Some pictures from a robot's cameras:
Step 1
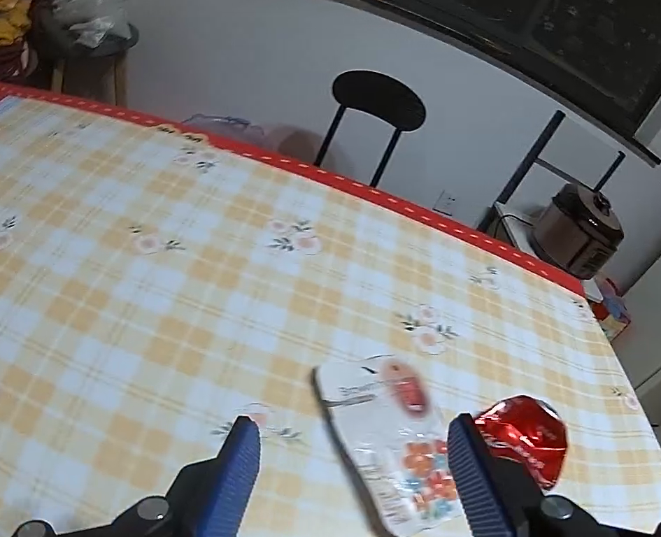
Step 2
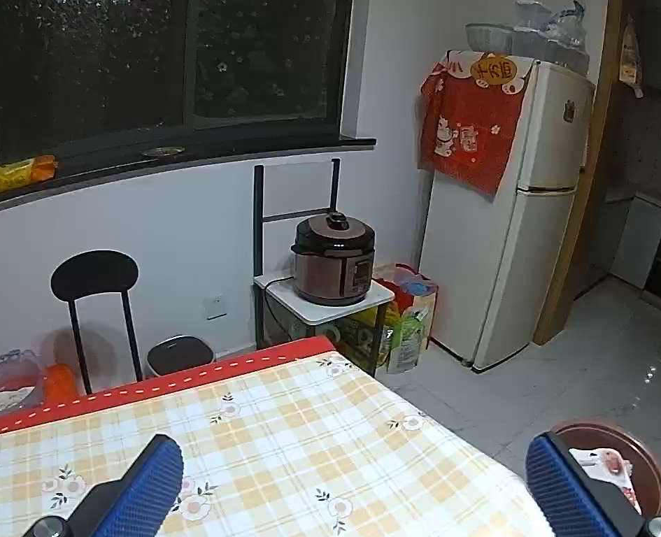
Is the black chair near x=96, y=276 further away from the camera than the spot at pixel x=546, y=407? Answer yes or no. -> no
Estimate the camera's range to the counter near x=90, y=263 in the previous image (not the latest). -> 378mm
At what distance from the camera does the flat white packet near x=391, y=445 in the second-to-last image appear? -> 334mm
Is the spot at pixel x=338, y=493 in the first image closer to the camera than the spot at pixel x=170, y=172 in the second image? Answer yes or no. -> yes
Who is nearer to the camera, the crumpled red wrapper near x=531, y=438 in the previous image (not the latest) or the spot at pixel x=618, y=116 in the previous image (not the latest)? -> the crumpled red wrapper near x=531, y=438 in the previous image (not the latest)
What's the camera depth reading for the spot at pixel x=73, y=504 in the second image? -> 411mm
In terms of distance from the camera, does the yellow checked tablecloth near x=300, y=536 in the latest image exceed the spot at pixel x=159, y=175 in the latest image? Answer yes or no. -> no
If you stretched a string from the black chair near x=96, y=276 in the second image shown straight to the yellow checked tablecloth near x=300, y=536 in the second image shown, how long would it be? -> 867mm
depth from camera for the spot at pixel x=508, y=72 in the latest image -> 1405mm
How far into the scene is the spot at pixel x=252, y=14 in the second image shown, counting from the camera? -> 1384mm
